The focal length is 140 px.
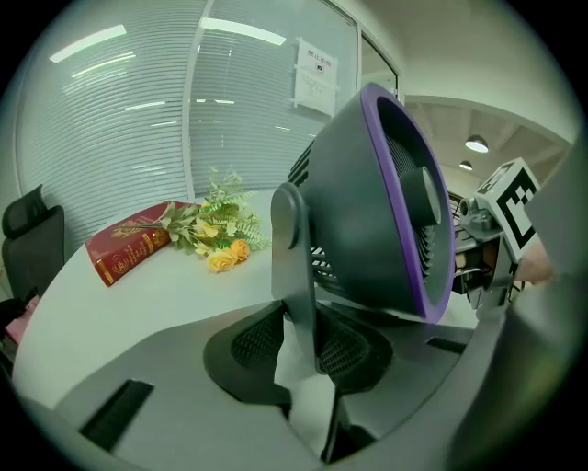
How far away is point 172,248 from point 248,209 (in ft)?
0.590

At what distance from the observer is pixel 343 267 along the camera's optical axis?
71mm

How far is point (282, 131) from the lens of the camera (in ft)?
2.177

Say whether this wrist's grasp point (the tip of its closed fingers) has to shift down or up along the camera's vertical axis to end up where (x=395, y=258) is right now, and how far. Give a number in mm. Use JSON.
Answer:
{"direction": "up", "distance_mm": 45}

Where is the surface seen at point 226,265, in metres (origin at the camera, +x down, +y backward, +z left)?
(0.044, -0.195, 0.104)

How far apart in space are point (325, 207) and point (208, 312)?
0.561 ft

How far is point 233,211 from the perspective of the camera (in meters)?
0.231

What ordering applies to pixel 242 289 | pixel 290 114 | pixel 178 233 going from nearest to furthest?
1. pixel 242 289
2. pixel 178 233
3. pixel 290 114

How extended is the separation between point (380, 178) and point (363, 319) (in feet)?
0.231

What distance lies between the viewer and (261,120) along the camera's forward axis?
578 mm

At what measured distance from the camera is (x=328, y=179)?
68mm

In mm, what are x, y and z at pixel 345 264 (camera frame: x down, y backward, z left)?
(15, -68, -26)

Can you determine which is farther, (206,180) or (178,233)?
(206,180)

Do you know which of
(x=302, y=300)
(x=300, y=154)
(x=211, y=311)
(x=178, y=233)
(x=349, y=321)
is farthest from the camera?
(x=300, y=154)

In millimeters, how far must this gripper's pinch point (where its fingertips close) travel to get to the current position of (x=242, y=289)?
104

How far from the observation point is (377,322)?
2.38 inches

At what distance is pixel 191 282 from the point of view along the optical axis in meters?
0.168

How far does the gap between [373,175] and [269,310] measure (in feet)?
0.320

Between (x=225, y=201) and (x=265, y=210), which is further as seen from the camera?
(x=265, y=210)

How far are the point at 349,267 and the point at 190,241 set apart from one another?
255 millimetres

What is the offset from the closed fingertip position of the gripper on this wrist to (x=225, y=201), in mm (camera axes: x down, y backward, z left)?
(-114, -110, 127)

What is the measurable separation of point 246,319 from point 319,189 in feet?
0.276

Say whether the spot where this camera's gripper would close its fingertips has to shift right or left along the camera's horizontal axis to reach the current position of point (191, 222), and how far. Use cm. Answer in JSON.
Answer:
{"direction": "left", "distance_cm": 19.1}

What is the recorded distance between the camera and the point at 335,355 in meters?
0.066

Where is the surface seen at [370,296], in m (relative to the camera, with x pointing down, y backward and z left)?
(0.031, -0.063, -0.039)

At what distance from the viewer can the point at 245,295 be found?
16.6 cm

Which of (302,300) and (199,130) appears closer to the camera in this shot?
(302,300)
